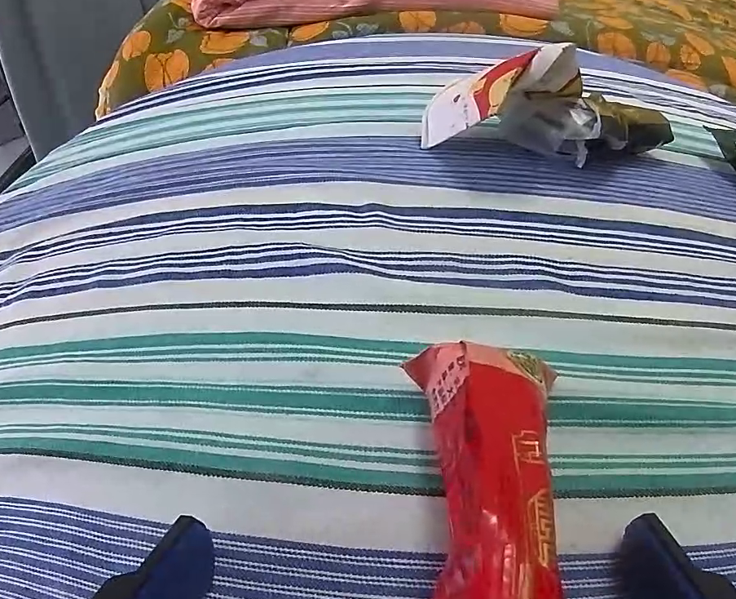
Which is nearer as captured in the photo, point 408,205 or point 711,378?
point 711,378

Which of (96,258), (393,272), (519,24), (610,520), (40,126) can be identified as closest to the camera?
(610,520)

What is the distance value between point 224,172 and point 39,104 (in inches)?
60.69

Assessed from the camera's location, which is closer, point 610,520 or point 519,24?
point 610,520

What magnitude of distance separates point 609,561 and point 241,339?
0.398 feet

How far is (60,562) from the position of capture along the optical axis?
102 mm

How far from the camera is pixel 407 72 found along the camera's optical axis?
12.43 inches

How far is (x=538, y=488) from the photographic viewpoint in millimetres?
80

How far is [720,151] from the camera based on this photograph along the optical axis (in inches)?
9.63

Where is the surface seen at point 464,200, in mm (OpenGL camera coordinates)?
(38, 41, -198)

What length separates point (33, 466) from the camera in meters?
0.124

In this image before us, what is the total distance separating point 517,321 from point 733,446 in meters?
0.077

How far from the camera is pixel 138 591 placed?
0.239 ft

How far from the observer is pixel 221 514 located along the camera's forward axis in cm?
11.1

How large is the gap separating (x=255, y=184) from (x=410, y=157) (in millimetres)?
71

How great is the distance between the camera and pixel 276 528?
10.8 centimetres

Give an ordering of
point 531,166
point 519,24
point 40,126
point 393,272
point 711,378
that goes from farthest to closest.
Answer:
point 40,126
point 519,24
point 531,166
point 393,272
point 711,378

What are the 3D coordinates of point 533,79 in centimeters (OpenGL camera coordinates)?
(6.0, 8.7, -17.3)

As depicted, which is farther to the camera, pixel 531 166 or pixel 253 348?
pixel 531 166

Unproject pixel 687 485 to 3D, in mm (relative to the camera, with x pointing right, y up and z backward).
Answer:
(84, -46, -105)

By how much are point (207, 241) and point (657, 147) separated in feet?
0.775

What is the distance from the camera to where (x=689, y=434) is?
11.6 centimetres

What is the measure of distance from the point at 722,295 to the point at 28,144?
76.41 inches
